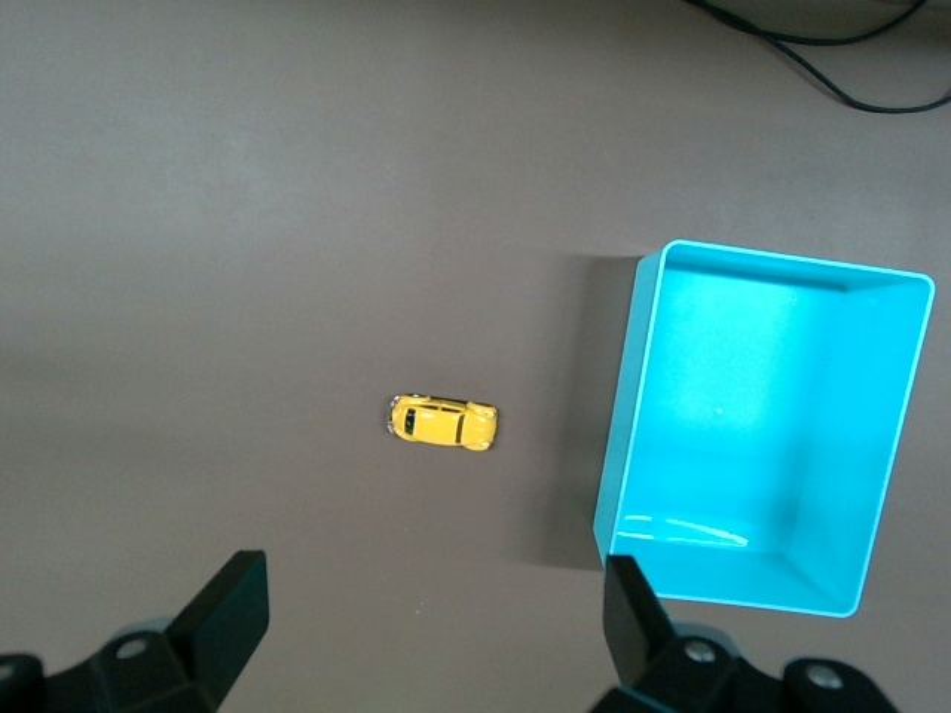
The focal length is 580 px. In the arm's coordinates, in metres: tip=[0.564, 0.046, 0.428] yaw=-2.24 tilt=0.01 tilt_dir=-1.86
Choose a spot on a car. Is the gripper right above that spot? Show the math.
Car: pixel (424, 419)
Going straight down, the gripper lands at: (461, 369)
Offset right in the image ≈ -0.037 m
Offset up in the image ≈ -0.045 m
Image right, in the arm's axes = (cos(yaw), sin(yaw)) = (cos(-2.24), sin(-2.24)) = (-0.620, -0.784)
Image up, in the arm's axes = (-sin(yaw), cos(yaw)) = (0.784, -0.620)
Move = offset right × image right + offset up × image up = -0.037 × (-0.620, -0.784) + (-0.045) × (0.784, -0.620) = (-0.012, 0.057) m
Goal = tip + move = (0.564, 0.046) + (-0.012, 0.057) = (0.552, 0.103) m
Length of the move = √((-0.012)² + 0.057²) = 0.058 m
Lined up (within 0.02 m)? 0.058 ≥ 0.02, so no
